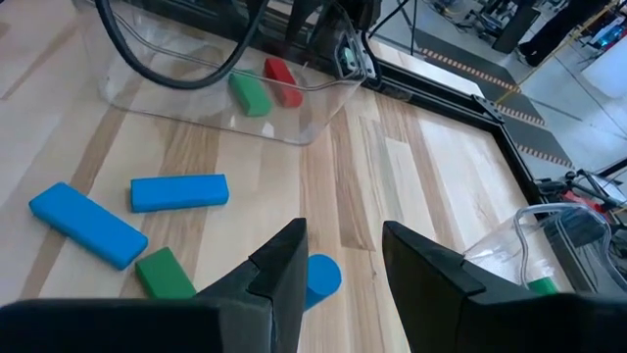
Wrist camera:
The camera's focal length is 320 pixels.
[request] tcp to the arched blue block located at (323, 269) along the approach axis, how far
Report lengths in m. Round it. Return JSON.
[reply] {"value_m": 0.09}
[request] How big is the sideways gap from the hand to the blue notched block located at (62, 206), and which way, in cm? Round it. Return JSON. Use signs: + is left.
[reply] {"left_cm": 19}
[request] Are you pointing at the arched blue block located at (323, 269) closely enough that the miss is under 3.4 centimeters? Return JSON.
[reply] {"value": false}
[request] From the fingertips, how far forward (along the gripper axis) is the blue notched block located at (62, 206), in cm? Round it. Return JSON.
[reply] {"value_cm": 10}
